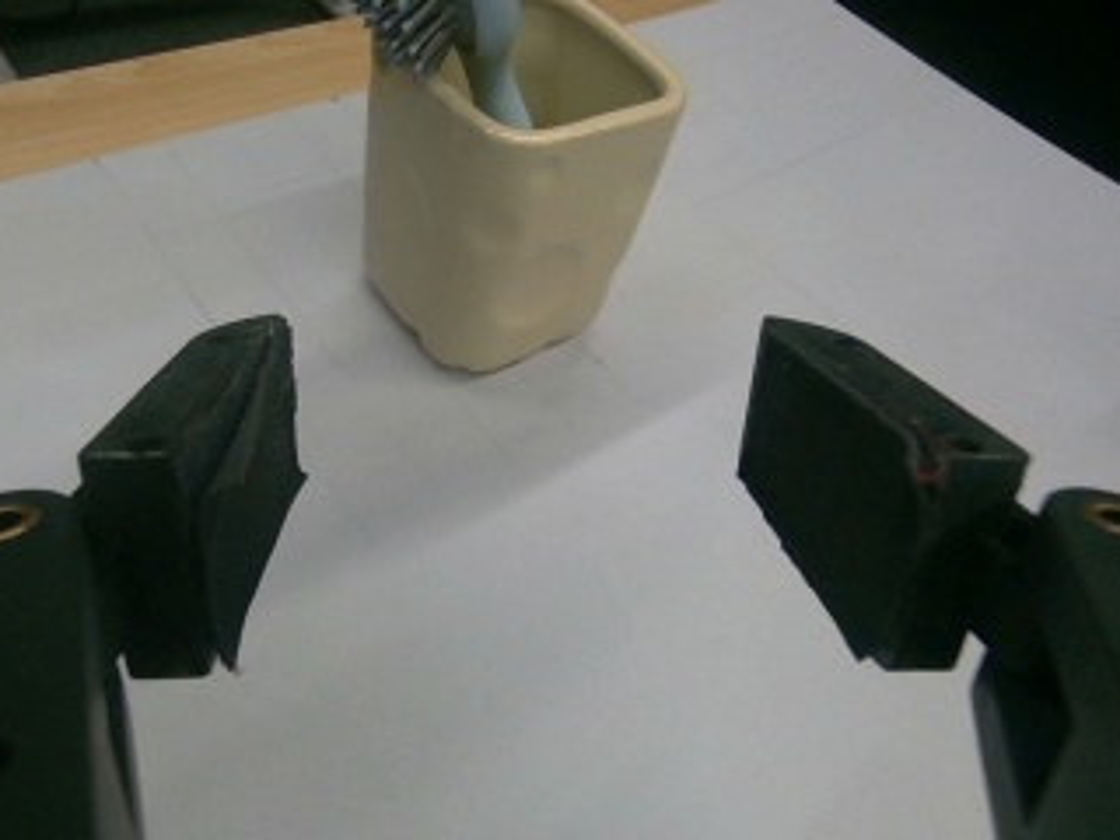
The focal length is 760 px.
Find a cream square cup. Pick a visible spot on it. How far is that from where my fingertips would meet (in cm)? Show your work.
Where the fingertips would meet: pixel (517, 387), depth ≈ 10.8 cm
Cream square cup: pixel (505, 208), depth ≈ 22.3 cm
Forward = object depth - fingertip depth = 22.3 - 10.8 = 11.5 cm
Right of the fingertips ≈ 0.2 cm
Down from the fingertips ≈ -5.8 cm
Straight-line distance = √(forward² + right² + down²) = √(11.5² + 0.2² + (-5.8)²) = 12.9 cm
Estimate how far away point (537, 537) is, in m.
0.260
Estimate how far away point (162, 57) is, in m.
0.416
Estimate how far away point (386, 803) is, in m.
0.205
